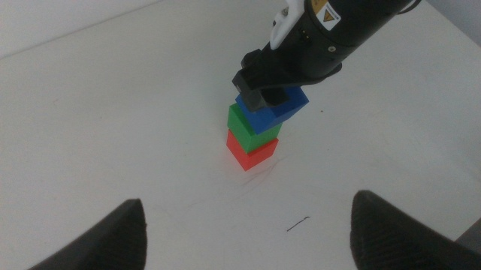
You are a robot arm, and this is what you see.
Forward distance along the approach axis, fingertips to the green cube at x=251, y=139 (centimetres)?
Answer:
28.0 cm from the fingertips.
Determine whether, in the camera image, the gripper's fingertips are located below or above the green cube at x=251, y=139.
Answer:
In the camera image, the gripper's fingertips are below the green cube at x=251, y=139.
